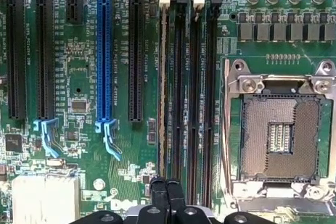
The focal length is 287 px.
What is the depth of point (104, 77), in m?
0.189
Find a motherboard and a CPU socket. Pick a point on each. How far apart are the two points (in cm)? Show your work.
Motherboard: pixel (82, 92), depth ≈ 19.6 cm
CPU socket: pixel (279, 136), depth ≈ 18.8 cm
Offset in the image plane ≈ 13.5 cm
Depth offset = 19.6 − 18.8 = 0.8 cm
Total distance = √(offset in the image plane² + depth offset²) = √(13.5² + 0.8²) = 13.5 cm
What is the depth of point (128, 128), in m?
0.196
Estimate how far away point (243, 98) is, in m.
0.187
